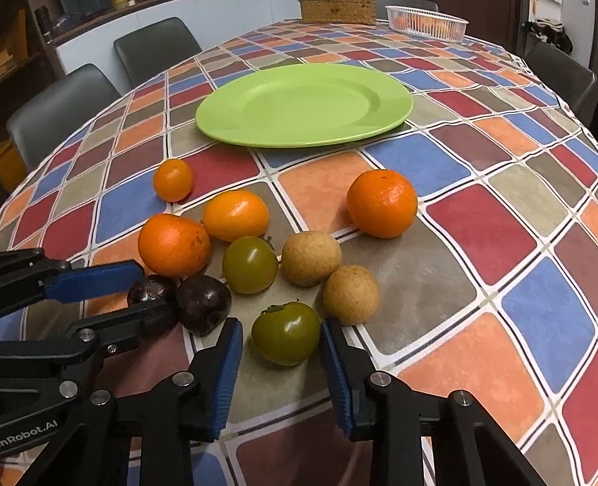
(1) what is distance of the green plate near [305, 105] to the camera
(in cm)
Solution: Approx. 27.1 cm
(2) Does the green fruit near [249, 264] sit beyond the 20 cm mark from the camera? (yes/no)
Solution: No
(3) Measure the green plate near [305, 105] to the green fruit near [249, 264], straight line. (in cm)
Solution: Approx. 20.9 cm
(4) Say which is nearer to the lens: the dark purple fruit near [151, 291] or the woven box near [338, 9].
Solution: The dark purple fruit
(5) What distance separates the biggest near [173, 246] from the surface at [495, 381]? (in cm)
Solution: Approx. 17.2 cm
